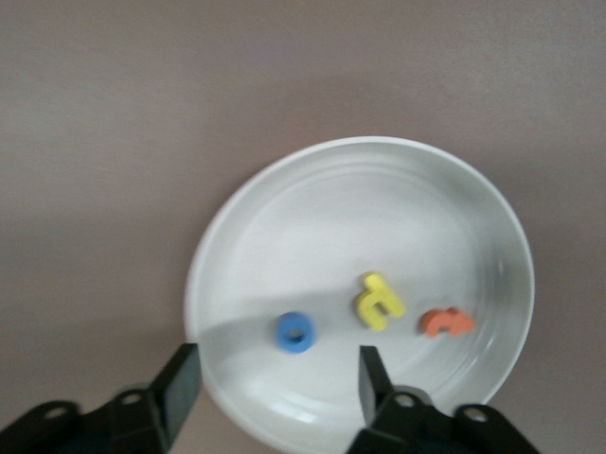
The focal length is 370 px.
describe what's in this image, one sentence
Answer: A round white dish holding small blue, yellow and orange pieces sits on a plain brownish-grey surface, with two black gripper fingers at the bottom of the view.
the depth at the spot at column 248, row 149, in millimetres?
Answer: 208 mm
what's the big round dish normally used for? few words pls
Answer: Serving or holding food
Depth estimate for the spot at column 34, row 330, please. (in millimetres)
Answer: 222 mm
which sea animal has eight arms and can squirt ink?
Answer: An octopus has eight arms and can squirt ink.
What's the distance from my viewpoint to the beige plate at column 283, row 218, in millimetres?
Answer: 211 mm
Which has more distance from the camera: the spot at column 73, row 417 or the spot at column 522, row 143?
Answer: the spot at column 522, row 143
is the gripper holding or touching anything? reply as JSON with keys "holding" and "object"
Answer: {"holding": false, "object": null}
